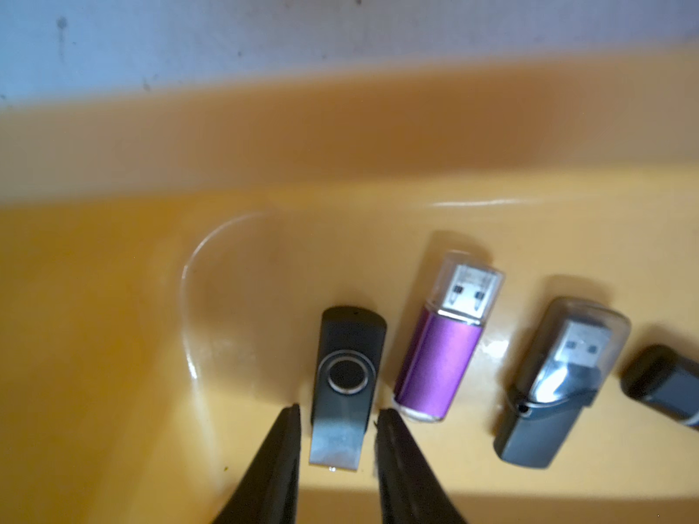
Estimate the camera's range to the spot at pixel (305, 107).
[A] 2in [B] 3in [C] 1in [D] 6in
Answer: [B]
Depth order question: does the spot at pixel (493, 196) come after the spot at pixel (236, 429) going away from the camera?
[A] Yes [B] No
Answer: [B]
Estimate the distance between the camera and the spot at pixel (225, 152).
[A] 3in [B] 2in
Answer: [A]
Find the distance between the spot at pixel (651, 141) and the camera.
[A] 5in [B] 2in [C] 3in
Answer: [C]
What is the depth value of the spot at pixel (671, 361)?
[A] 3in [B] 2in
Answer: [A]
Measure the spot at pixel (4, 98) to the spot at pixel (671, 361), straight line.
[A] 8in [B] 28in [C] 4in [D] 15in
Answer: [A]
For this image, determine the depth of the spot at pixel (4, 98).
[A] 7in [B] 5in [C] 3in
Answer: [C]
